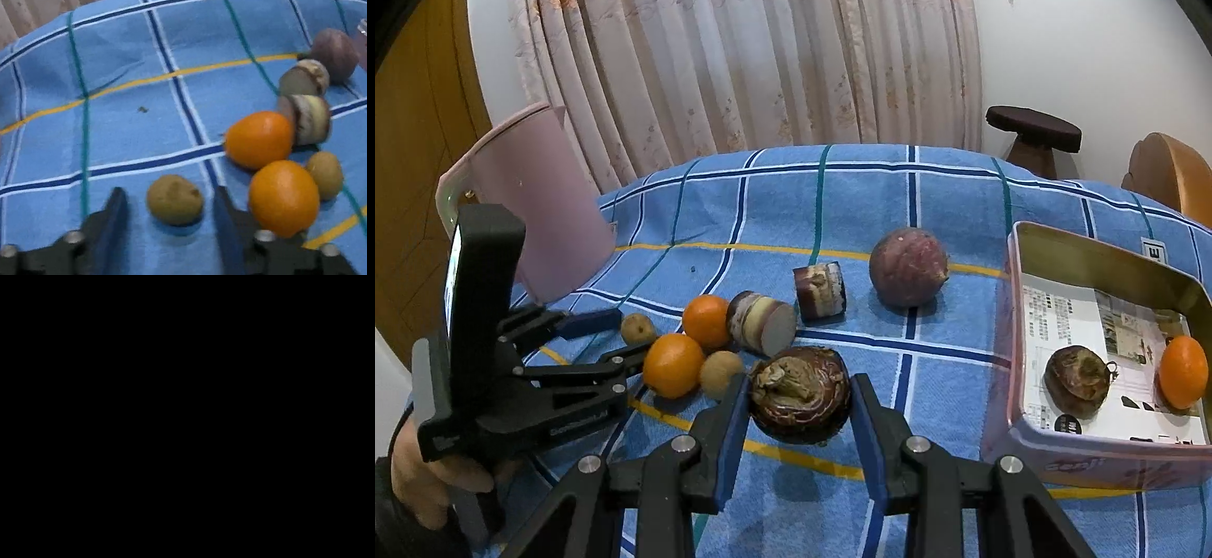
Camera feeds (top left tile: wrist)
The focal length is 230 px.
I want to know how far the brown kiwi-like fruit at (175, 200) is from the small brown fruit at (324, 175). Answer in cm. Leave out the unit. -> 8.1
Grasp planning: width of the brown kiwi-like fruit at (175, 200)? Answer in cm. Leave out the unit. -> 2.9
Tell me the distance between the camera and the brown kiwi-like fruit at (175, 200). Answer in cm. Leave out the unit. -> 10.5
